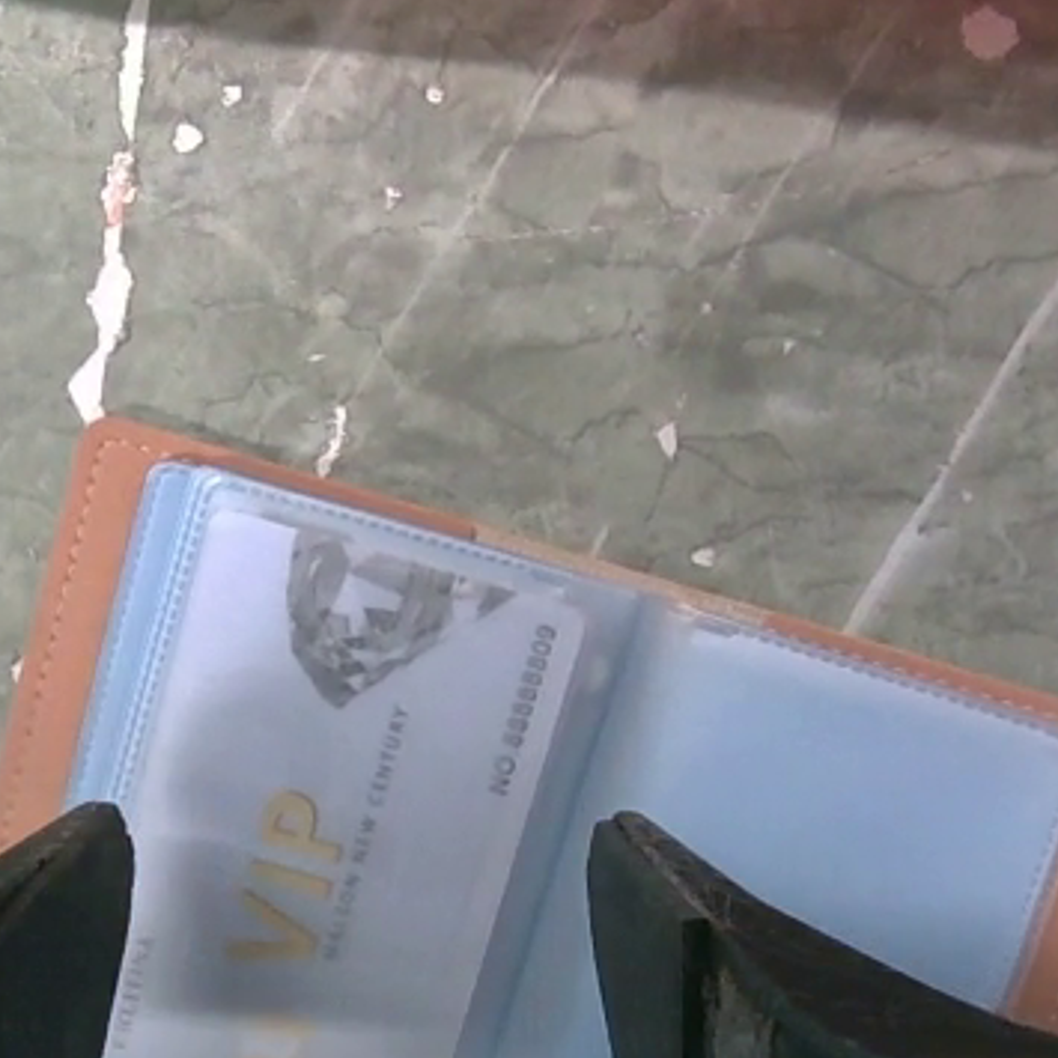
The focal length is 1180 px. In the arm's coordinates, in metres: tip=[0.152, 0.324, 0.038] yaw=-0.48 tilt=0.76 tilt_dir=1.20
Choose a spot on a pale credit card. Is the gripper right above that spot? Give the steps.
Pale credit card: pixel (353, 710)
Where the gripper would land: (392, 802)
Gap right in the image ≈ -0.006 m
Gap up in the image ≈ 0.012 m
Image right, in the arm's axes = (cos(yaw), sin(yaw)) = (cos(-0.48), sin(-0.48)) = (0.887, -0.462)
Image up, in the arm's axes = (-sin(yaw), cos(yaw)) = (0.462, 0.887)
Move = gap right × image right + gap up × image up = -0.006 × (0.887, -0.462) + 0.012 × (0.462, 0.887) = (0.000, 0.013) m
Target = tip + move = (0.152, 0.324) + (0.000, 0.013) = (0.152, 0.337) m
Distance to move = √(0.000² + 0.013²) = 0.013 m
Lined up (within 0.02 m)? 0.013 < 0.02, so yes
